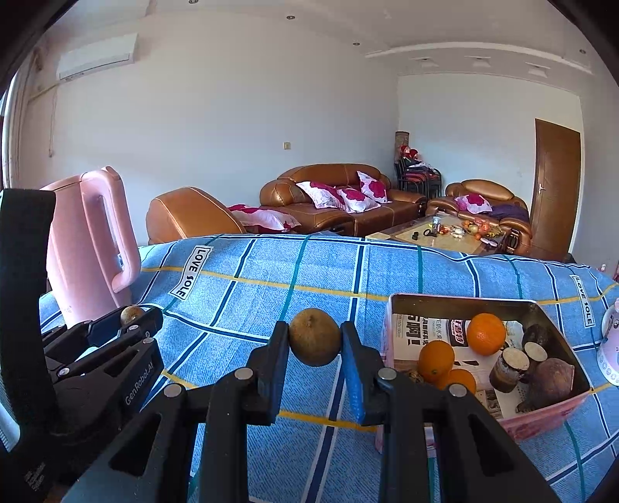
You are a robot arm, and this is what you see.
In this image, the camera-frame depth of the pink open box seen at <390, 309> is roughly 0.21 m.
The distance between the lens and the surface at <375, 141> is 3.43 m.
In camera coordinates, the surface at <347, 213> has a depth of 2.10 m.
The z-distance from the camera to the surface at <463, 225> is 1.60 m.
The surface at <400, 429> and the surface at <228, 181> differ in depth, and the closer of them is the surface at <400, 429>.
